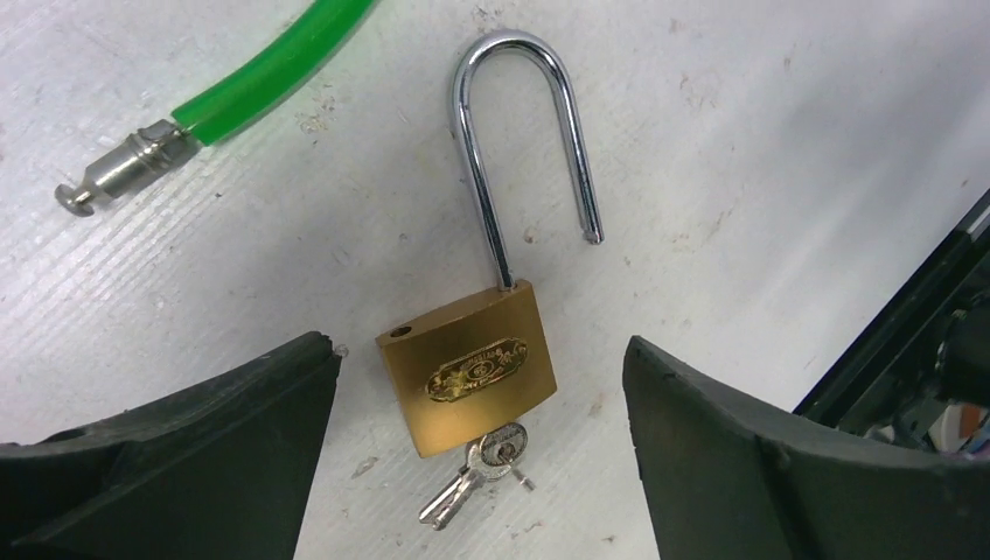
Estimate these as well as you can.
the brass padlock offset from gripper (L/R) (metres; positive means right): -0.004
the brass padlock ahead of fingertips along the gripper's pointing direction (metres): 0.008
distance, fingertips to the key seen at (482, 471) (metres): 0.076
